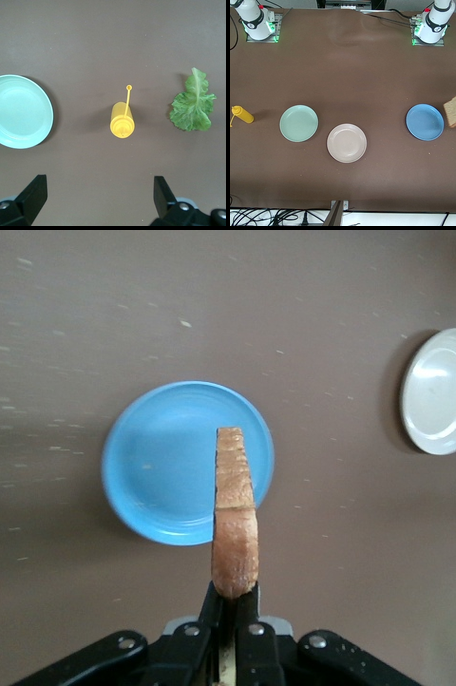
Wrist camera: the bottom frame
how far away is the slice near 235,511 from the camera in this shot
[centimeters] It's about 14.1 cm away.
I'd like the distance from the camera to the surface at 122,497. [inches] The surface at 122,497 sits about 16.6 in away.
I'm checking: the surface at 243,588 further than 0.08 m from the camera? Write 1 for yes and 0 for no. 1
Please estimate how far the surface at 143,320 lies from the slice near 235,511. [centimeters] ~32.5 cm
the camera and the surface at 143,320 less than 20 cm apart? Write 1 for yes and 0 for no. 0
